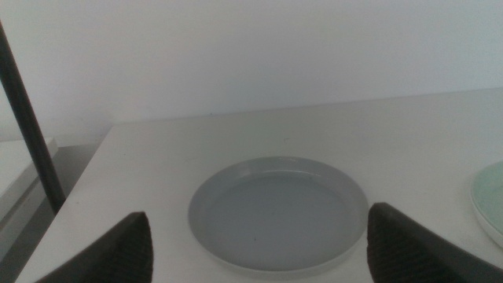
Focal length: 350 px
fingertips → the grey bowl at (280, 212) ... 272 millimeters
